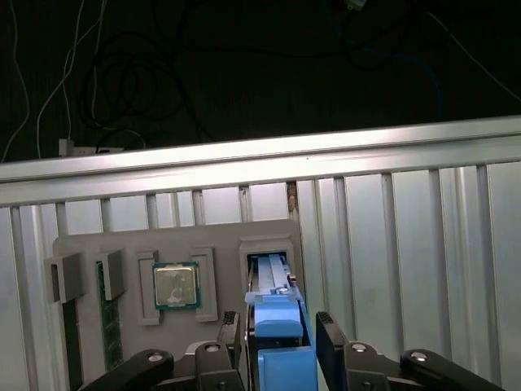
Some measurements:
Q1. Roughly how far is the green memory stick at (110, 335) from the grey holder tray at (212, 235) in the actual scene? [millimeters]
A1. Around 111mm

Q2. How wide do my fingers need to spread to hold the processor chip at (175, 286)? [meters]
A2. Around 0.036m

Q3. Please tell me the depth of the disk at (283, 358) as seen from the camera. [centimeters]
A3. Around 11.3cm

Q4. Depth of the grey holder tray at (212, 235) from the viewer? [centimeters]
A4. Around 26.4cm

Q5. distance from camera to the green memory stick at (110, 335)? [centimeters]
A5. Around 25.1cm

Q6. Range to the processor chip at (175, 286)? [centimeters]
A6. Around 25.3cm

